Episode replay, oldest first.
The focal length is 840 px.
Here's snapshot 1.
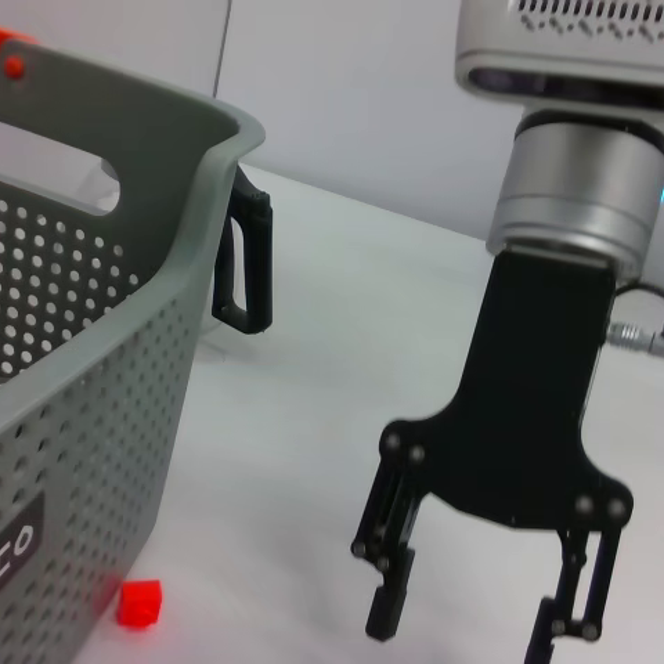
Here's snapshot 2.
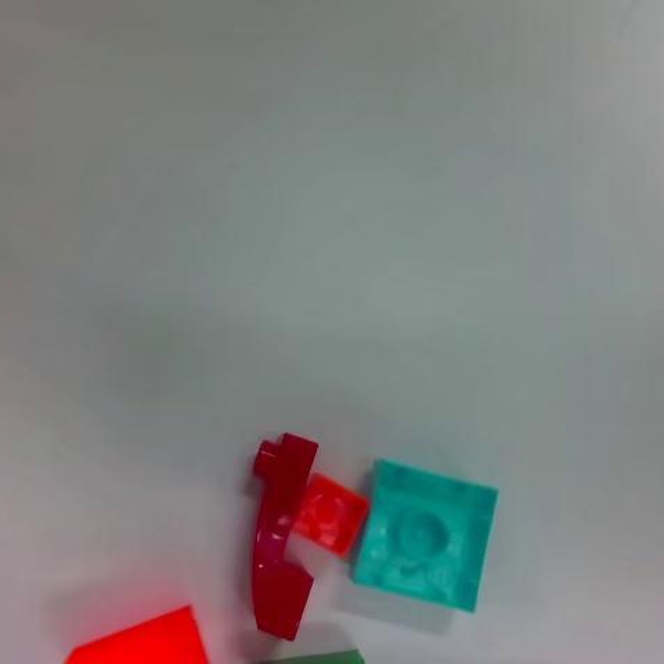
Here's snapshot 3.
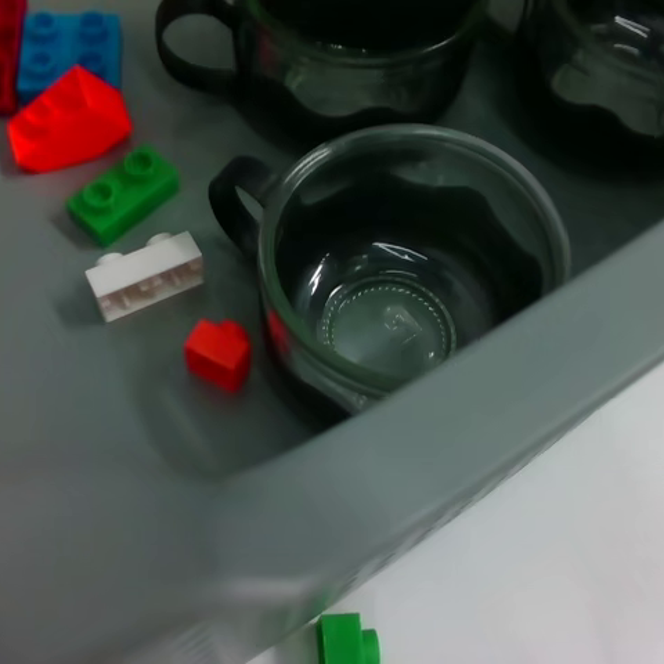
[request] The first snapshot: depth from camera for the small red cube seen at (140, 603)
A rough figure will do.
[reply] approximately 13 inches
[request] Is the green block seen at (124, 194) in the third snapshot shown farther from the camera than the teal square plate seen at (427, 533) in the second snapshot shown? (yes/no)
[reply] yes
